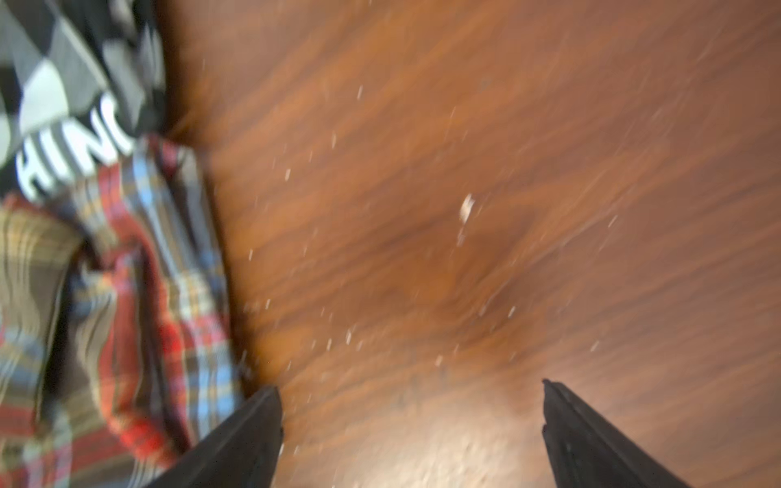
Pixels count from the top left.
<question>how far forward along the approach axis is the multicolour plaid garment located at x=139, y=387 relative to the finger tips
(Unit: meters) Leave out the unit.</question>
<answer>0.039</answer>
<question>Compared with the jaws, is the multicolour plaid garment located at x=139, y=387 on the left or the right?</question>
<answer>left</answer>
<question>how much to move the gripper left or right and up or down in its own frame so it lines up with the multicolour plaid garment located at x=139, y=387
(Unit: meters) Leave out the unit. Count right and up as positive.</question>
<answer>[-0.142, -0.048]</answer>
